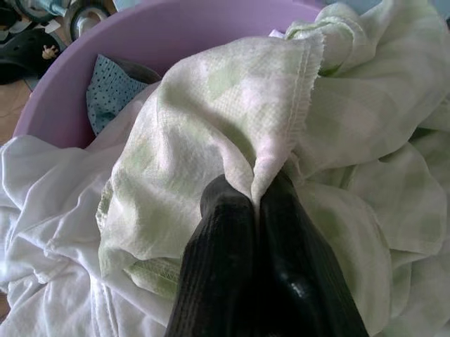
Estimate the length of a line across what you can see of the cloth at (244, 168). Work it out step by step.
Real span ≈ 14.9 cm
Edge pixels: (113, 168), (428, 168)
Apparent span = 428 - 113 = 315 px
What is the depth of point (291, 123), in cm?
7.9
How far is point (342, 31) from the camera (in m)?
0.121
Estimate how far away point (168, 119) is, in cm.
9.9
